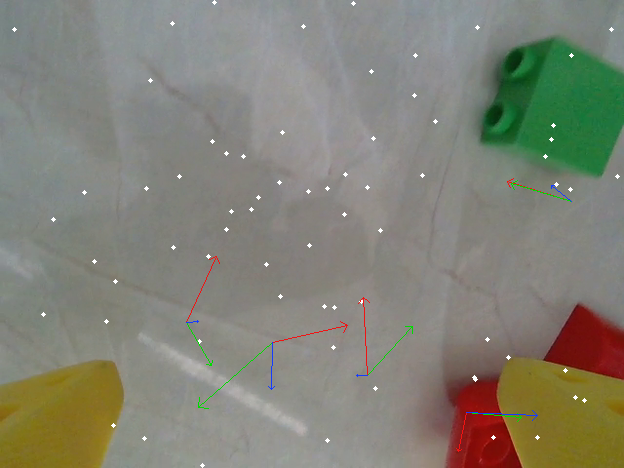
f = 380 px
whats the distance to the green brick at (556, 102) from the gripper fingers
Around 10.6 centimetres, I'd say.

